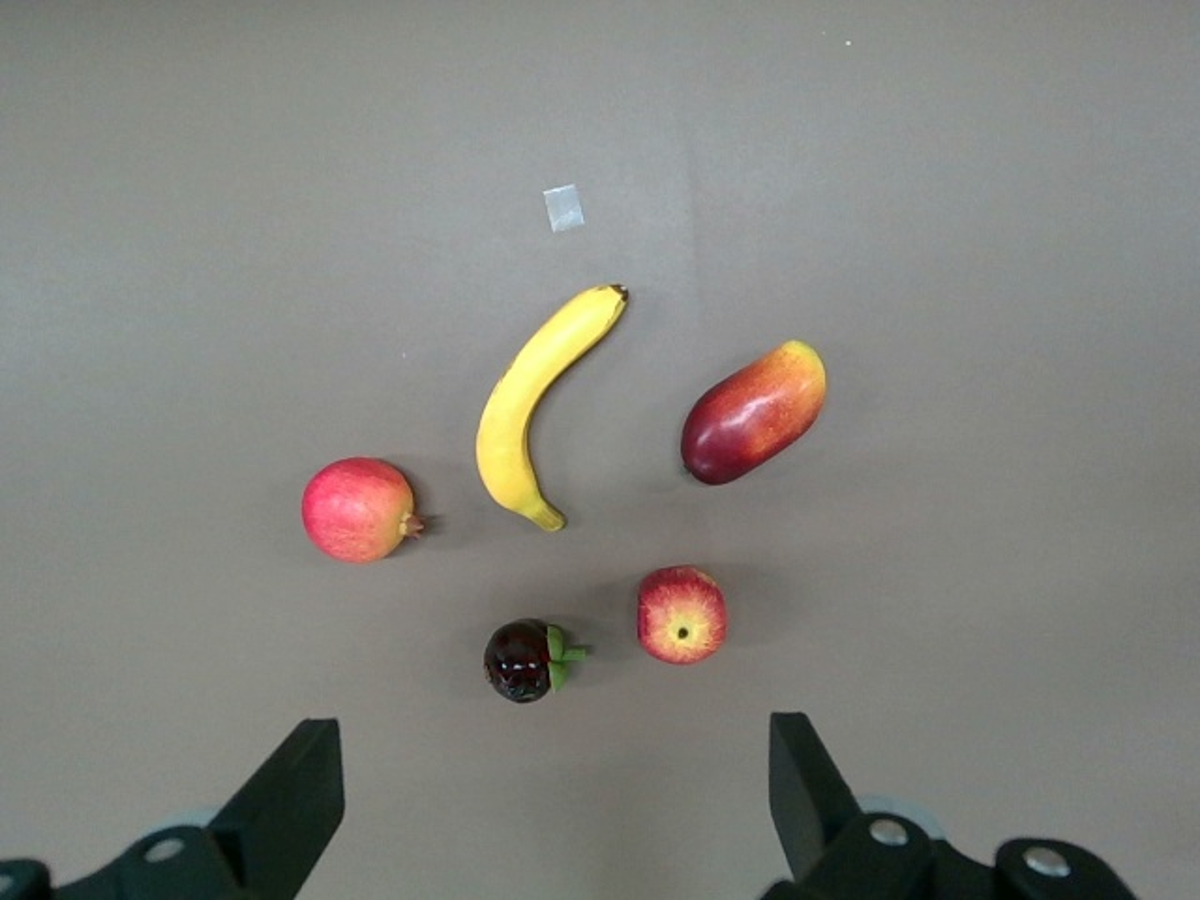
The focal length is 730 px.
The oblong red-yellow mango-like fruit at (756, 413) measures 0.063 m across.
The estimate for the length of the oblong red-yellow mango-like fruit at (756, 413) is 0.115 m.
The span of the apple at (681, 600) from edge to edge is 0.063 m.
